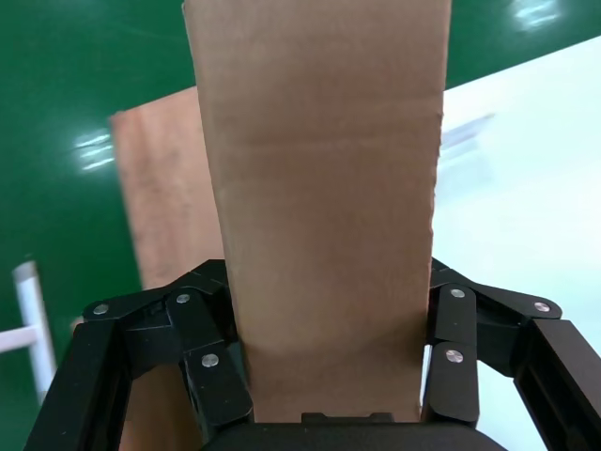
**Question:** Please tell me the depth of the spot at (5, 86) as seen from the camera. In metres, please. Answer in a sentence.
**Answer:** The camera is separated from the spot at (5, 86) by 0.794 m.

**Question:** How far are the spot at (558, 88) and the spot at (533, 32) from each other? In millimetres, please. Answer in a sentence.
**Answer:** The direct distance between the spot at (558, 88) and the spot at (533, 32) works out to 97 mm.

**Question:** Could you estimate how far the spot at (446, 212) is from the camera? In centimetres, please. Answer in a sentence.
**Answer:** The spot at (446, 212) appears at a camera distance of 67.7 cm.

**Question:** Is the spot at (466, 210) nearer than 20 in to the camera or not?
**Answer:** No.

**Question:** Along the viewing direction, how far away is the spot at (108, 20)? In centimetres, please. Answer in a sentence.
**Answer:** Measured from the camera, the spot at (108, 20) is 76.3 cm away.

